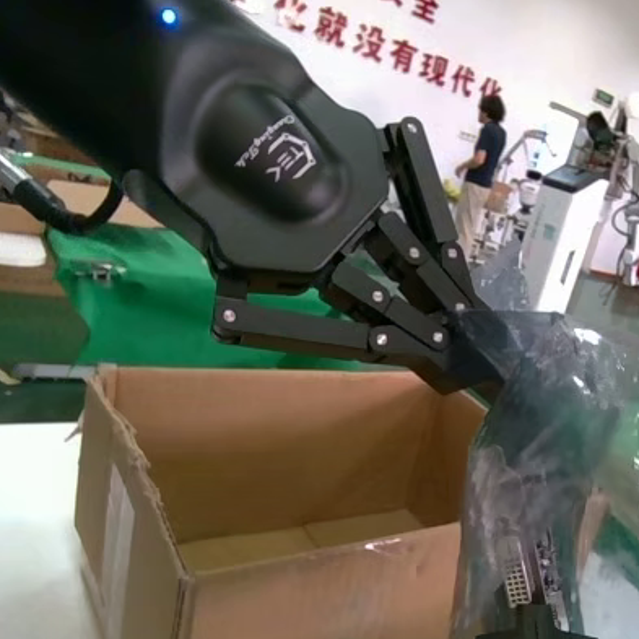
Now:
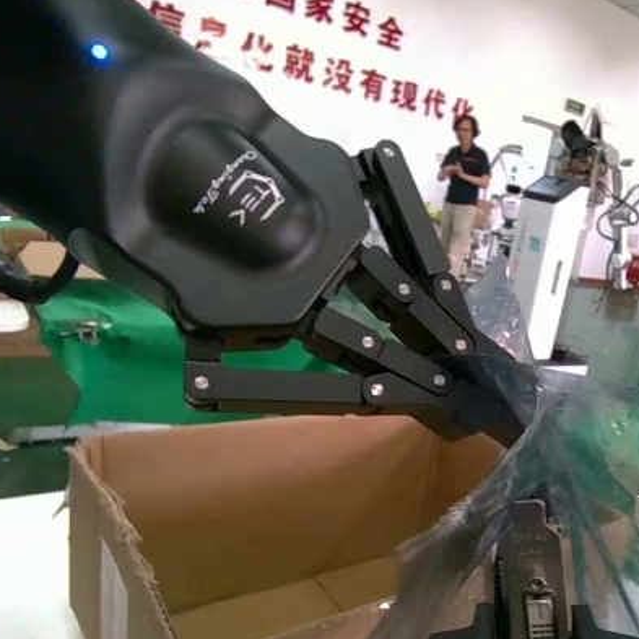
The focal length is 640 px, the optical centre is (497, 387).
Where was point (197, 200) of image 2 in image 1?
[239, 155]
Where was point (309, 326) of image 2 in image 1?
[327, 277]
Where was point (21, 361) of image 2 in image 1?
[31, 298]
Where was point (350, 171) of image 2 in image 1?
[376, 142]
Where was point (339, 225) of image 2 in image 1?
[361, 189]
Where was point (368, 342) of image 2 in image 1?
[378, 296]
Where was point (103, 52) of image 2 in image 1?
[172, 17]
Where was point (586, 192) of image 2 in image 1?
[605, 185]
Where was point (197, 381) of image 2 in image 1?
[226, 314]
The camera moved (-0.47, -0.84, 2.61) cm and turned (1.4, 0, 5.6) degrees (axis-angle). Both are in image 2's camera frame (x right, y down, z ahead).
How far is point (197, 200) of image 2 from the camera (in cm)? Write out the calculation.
Match in image 1: (239, 155)
Lens distortion: small
With the camera's turn undone = (239, 155) rotated by (-1.4, 0, -5.6) degrees = (221, 198)
Disparity in x = 221 − 197 = 24 px
Pixels from centre = 221 − 497 = -276 px
Depth = (focal length × move right − pixels from centre × move ahead) ÷ disparity = (640 × (-0.47) − (-276) × 2.61) ÷ 24 = (-300.8 − (-720.36)) ÷ 24 = 419.56 ÷ 24 = 17.5 cm
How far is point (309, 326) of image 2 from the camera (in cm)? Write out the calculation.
Match in image 1: (327, 277)
Lens distortion: small
With the camera's turn undone = (327, 277) rotated by (-1.4, 0, -5.6) degrees = (318, 310)
Disparity in y = 310 − 326 = -16 px
Pixels from centre = 310 − 387 = -77 px
Depth = (focal length × move down − pixels from centre × move ahead) ÷ disparity = (640 × (-0.84) − (-77) × 2.61) ÷ (-16) = (-537.6 − (-200.97)) ÷ (-16) = -336.63 ÷ (-16) = 21.0 cm
